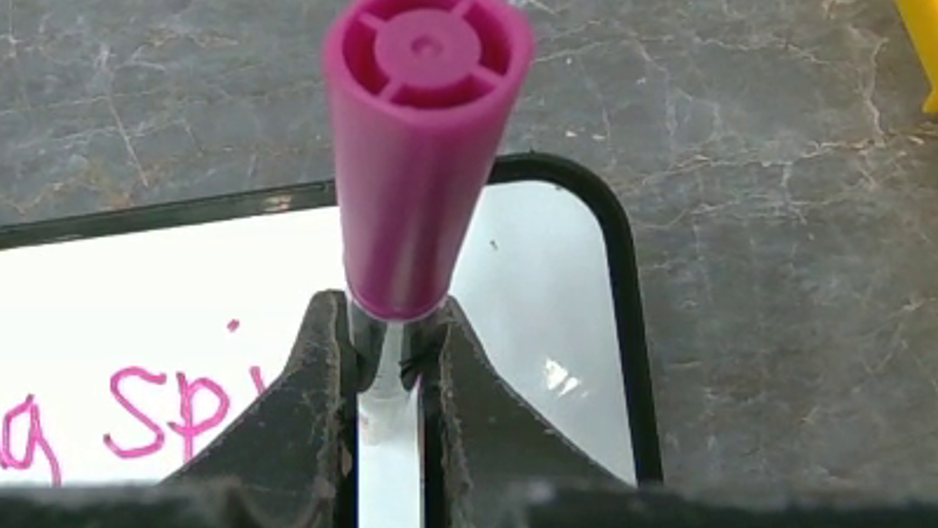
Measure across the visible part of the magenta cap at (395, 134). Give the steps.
Real size ≈ 1.2 cm
Endpoints: (332, 111), (488, 168)
Apparent size = √((488 − 332)² + (168 − 111)²) = 166 px
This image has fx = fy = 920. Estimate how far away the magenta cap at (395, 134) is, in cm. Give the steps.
Depth = focal length × real size ÷ apparent size = 920 × 1.2 ÷ 166 = 6.7 cm
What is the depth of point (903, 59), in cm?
32.9
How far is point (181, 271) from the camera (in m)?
0.21
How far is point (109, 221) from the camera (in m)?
0.21
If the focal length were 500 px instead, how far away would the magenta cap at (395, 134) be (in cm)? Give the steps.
Depth = focal length × real size ÷ apparent size = 500 × 1.2 ÷ 166 = 3.6 cm
